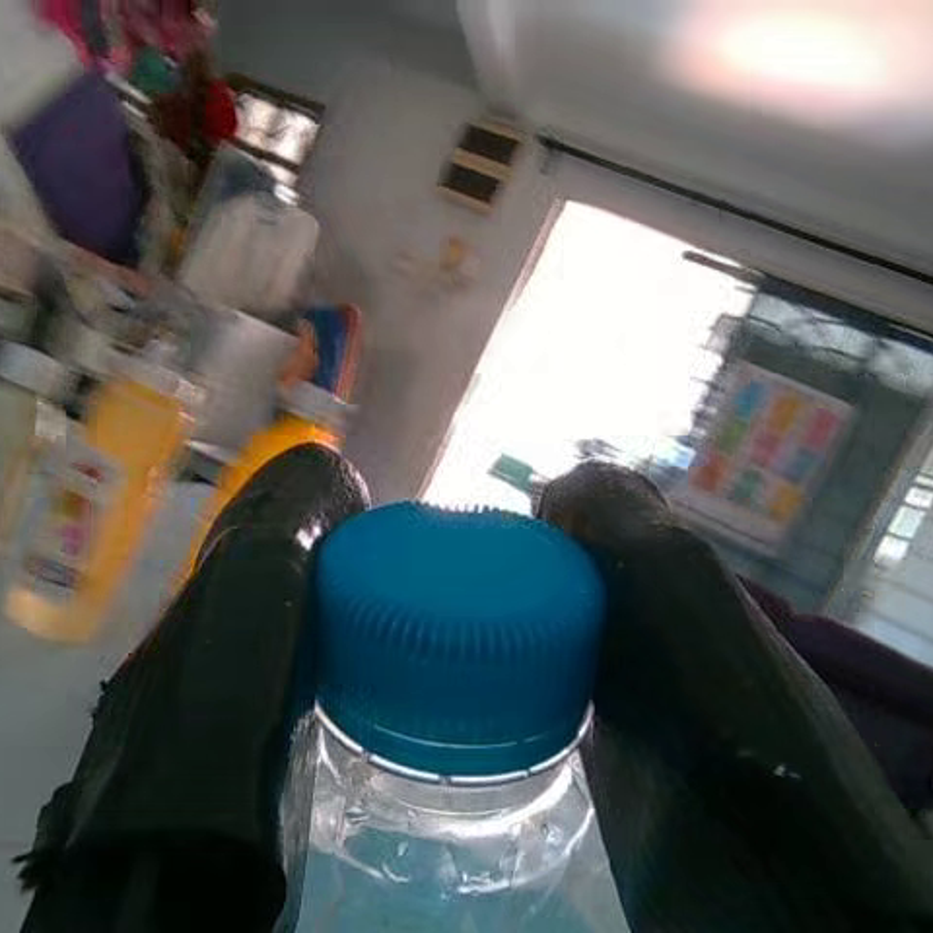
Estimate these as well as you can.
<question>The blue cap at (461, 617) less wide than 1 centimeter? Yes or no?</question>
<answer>no</answer>
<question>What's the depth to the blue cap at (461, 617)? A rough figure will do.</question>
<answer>7 centimeters</answer>
